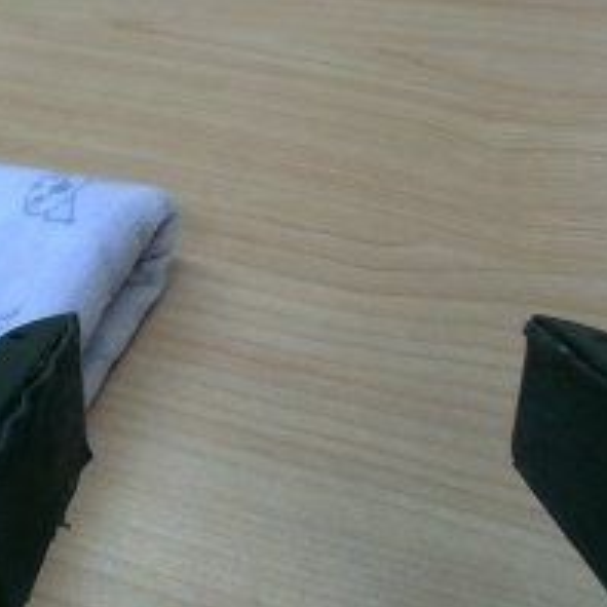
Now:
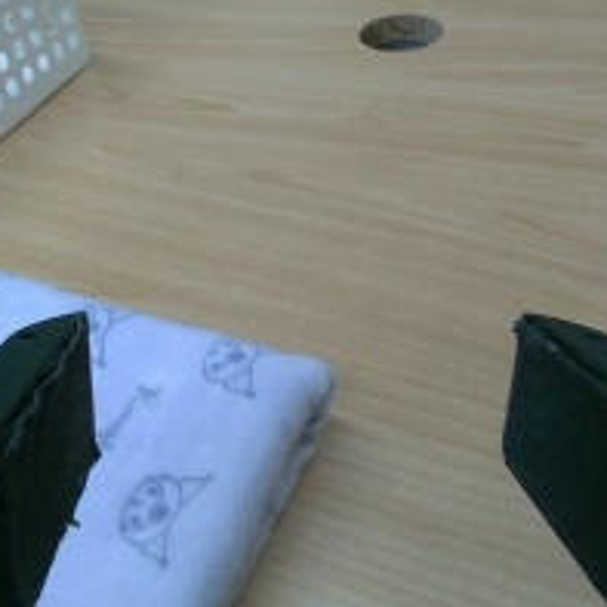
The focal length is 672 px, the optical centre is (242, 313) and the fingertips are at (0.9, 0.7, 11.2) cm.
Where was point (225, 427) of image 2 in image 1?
[39, 258]
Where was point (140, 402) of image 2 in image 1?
out of view
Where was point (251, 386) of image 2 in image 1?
[71, 214]
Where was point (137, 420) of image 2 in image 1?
out of view
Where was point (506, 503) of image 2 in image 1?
[367, 337]
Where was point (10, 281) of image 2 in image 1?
out of view
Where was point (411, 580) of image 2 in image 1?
[257, 420]
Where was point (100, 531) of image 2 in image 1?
out of view
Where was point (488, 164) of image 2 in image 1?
[371, 4]
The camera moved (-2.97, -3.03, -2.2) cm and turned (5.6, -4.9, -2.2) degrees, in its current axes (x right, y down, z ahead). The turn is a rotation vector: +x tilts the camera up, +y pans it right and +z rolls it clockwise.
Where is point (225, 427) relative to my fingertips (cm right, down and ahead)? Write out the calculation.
In image 1: (39, 258)
Lens distortion: small
Without the rotation = (39, 258) rotated by (-5.6, 4.9, 2.2) degrees = (102, 318)
Parallax in x = 102 − 225 = -123 px
Pixels from centre = 102 − 242 = -140 px
Depth = (focal length × move right − pixels from centre × move ahead) ÷ parallax = (672 × (-2.97) − (-140) × (-2.2)) ÷ (-123) = (-1995.84 − 308) ÷ (-123) = -2303.84 ÷ (-123) = 18.7 cm
Right of the camera = (x − centre x) × depth ÷ focal length = (225 − 242) × 18.7 ÷ 672 = -0.5 cm
Down from the camera = (y − centre y) × depth ÷ focal length = (427 − 313) × 18.7 ÷ 672 = 3.2 cm
Offset = (right, down, depth) − fingertips = (-0.5, 3.2, 18.7) − (0.9, 0.7, 11.2) = (-1.4, 2.5, 7.5) cm
If I closed now, would that point be between the fingertips? no
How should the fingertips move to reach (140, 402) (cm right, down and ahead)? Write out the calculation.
In image 1: out of view, so can't triangulate
Depth by eye ≈ 20.7 cm
Right of the camera = (x − centre x) × depth ÷ focal length = (140 − 242) × 20.7 ÷ 672 = -3.1 cm
Down from the camera = (y − centre y) × depth ÷ focal length = (402 − 313) × 20.7 ÷ 672 = 2.7 cm
Offset = (right, down, depth) − fingertips = (-3.1, 2.7, 20.7) − (0.9, 0.7, 11.2) = (-4.0, 2.0, 9.5) cm
If I closed now, would that point be between the fingertips? no
